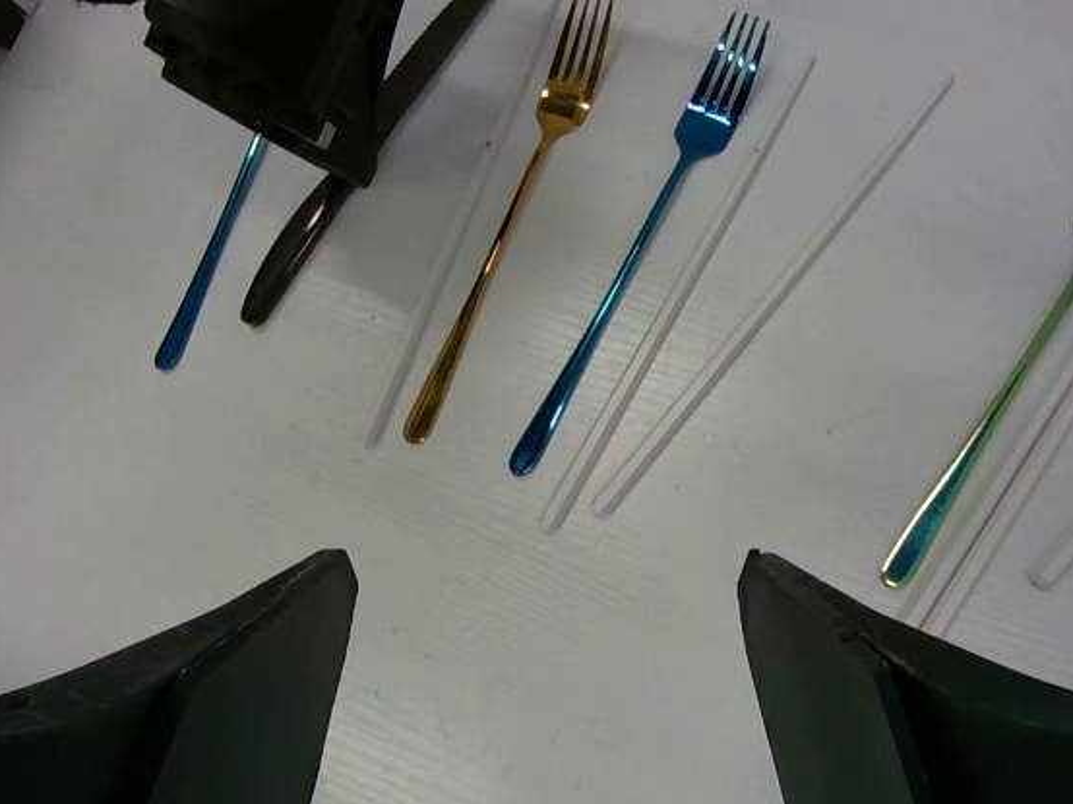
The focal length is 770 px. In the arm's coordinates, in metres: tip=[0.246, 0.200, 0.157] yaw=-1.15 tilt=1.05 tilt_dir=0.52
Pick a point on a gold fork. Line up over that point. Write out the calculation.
Gold fork: at (568, 95)
Where the gripper would land: (618, 588)
Offset right in the picture ≈ -0.017 m
Offset up in the picture ≈ 0.216 m
Picture right, in the arm's axes = (cos(yaw), sin(yaw)) = (cos(-1.15), sin(-1.15)) = (0.408, -0.913)
Picture up, in the arm's axes = (-sin(yaw), cos(yaw)) = (0.913, 0.408)
Move = offset right × picture right + offset up × picture up = -0.017 × (0.408, -0.913) + 0.216 × (0.913, 0.408) = (0.190, 0.104) m
Goal = tip + move = (0.246, 0.200) + (0.190, 0.104) = (0.436, 0.304) m
Length of the move = √(0.190² + 0.104²) = 0.217 m
Lined up already (within 0.02 m)? 0.217 ≥ 0.02, so no
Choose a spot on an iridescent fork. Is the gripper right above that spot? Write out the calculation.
Iridescent fork: at (713, 111)
Where the gripper would land: (618, 588)
Offset right in the picture ≈ 0.046 m
Offset up in the picture ≈ 0.200 m
Picture right, in the arm's axes = (cos(yaw), sin(yaw)) = (cos(-1.15), sin(-1.15)) = (0.408, -0.913)
Picture up, in the arm's axes = (-sin(yaw), cos(yaw)) = (0.913, 0.408)
Move = offset right × picture right + offset up × picture up = 0.046 × (0.408, -0.913) + 0.200 × (0.913, 0.408) = (0.201, 0.040) m
Goal = tip + move = (0.246, 0.200) + (0.201, 0.040) = (0.447, 0.240) m
Length of the move = √(0.201² + 0.040²) = 0.205 m
Lined up (within 0.02 m)? 0.205 ≥ 0.02, so no
